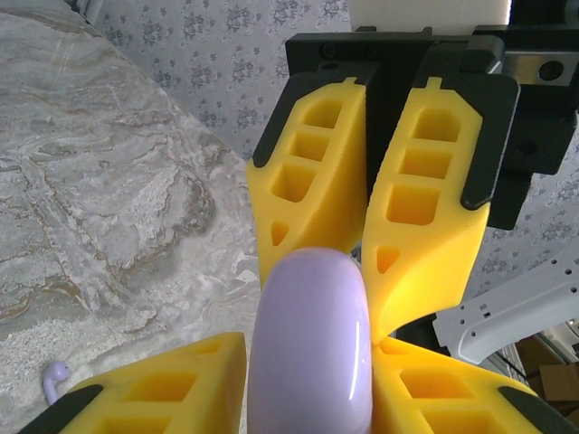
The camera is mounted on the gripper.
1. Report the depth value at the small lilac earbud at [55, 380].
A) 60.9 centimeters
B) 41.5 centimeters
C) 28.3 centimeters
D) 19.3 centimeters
C) 28.3 centimeters
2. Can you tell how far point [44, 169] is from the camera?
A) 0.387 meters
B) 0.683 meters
A) 0.387 meters
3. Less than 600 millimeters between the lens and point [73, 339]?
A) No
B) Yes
B) Yes
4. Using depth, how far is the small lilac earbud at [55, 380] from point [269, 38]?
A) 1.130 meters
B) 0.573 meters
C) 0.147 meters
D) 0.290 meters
B) 0.573 meters
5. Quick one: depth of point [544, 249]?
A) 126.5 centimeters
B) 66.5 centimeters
B) 66.5 centimeters
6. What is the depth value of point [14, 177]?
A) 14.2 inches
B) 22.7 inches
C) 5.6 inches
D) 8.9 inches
A) 14.2 inches
